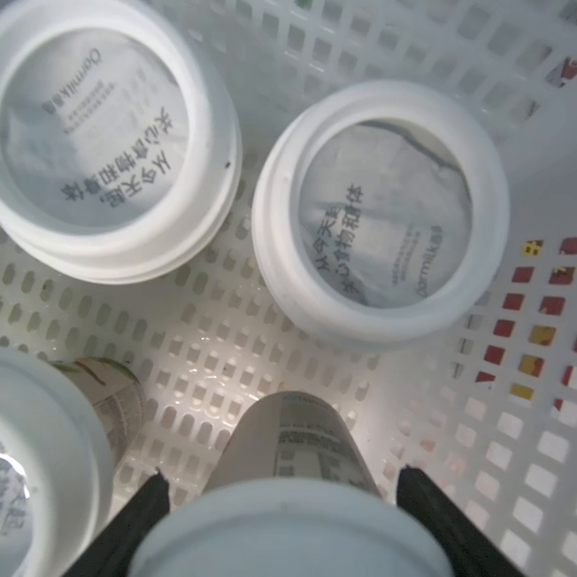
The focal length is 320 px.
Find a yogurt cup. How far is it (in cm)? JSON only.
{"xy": [97, 133], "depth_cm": 9.1}
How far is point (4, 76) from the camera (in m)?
0.084
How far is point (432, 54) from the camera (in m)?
0.111
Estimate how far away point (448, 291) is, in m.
0.090
